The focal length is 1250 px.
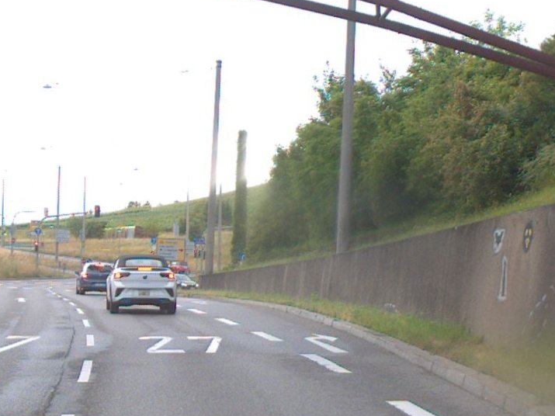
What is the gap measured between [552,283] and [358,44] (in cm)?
2142

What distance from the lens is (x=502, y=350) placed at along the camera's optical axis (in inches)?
647

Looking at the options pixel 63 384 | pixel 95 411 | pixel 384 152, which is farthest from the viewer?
pixel 384 152

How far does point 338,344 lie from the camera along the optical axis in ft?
69.0

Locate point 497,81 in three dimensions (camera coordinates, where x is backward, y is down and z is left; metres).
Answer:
(-30.69, -2.91, -5.34)

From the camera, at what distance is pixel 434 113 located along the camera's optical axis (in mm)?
33055

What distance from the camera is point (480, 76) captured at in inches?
1123

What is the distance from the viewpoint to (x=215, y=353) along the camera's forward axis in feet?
62.0

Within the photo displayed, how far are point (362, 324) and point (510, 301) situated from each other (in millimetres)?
6019

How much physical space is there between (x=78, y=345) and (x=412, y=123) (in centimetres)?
1594

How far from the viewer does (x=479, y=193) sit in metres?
30.3

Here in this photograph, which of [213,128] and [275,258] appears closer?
[275,258]

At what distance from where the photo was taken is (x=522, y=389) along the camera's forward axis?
1278 cm

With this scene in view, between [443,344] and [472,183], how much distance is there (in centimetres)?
1002

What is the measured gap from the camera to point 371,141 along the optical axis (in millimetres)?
40659

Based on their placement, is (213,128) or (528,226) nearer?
(528,226)

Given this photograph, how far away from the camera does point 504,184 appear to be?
29.1m

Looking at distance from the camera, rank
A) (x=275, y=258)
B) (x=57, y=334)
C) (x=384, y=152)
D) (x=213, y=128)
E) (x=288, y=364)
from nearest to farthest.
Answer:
(x=288, y=364) < (x=57, y=334) < (x=384, y=152) < (x=275, y=258) < (x=213, y=128)

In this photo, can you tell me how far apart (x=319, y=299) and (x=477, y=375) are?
64.6 feet

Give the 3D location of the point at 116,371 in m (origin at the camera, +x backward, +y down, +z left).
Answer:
(-16.01, 2.01, 2.08)

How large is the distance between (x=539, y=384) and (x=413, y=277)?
45.8ft

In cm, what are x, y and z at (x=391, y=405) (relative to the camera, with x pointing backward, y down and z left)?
(-1257, 189, -115)

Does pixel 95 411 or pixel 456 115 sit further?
pixel 456 115
